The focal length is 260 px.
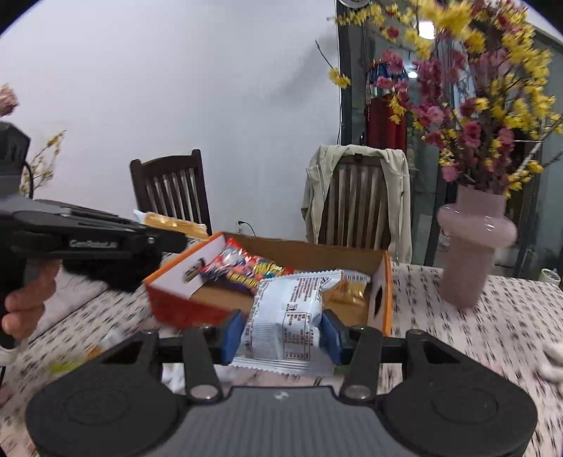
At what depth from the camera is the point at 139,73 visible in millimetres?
722

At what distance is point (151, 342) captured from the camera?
7.7 cm

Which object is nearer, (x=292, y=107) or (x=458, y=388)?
(x=458, y=388)

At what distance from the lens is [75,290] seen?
0.404 m

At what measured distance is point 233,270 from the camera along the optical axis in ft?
1.453

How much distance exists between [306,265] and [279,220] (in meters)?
1.469

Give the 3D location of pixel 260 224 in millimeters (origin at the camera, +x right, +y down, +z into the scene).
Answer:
(-167, -213, 1926)

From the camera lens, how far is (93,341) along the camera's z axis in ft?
1.000

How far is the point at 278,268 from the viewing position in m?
0.464

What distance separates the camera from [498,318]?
327 mm

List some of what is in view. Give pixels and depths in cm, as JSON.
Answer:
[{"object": "orange cardboard box", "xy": [183, 309], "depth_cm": 31.7}, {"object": "counter", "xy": [457, 337], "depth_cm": 30.6}, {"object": "white printed packet", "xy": [285, 316], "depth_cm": 12.6}, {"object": "gold wrapper", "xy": [347, 291], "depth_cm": 40.2}]

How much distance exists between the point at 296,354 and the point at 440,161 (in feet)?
1.780

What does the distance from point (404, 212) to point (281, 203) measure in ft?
3.153

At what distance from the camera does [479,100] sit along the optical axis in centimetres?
19.8

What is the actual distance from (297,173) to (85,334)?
1.665m

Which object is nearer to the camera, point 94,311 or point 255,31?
point 94,311

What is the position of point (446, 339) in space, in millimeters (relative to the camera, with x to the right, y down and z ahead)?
(232, 122, 306)
